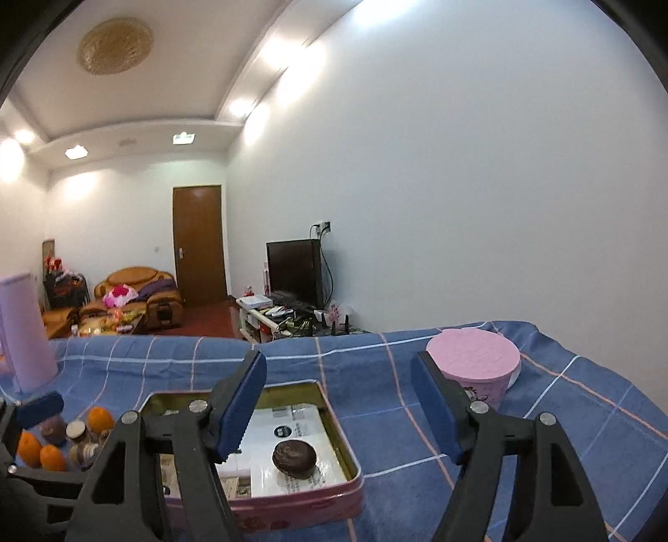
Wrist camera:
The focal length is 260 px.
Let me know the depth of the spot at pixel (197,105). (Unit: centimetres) About 235.7 cm from the camera.
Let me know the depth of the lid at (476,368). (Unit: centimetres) About 20.3 cm from the camera.
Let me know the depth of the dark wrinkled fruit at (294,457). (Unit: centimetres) About 17.7 cm from the camera.
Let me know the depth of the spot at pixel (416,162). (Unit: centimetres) About 104.3 cm from the camera.
